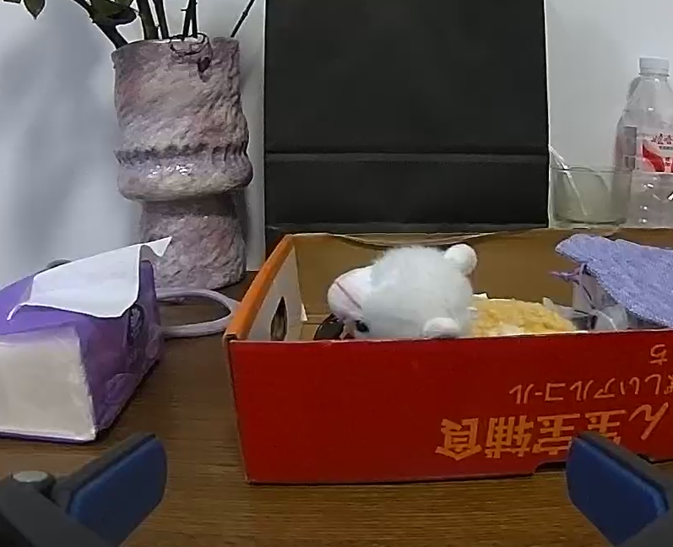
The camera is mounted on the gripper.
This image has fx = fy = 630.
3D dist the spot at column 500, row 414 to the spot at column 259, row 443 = 10.6 centimetres.
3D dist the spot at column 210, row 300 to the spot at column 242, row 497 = 31.4 centimetres.
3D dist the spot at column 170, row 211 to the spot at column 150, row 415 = 27.6 centimetres.
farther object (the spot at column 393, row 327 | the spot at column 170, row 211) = The spot at column 170, row 211.
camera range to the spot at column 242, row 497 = 27.1 centimetres.
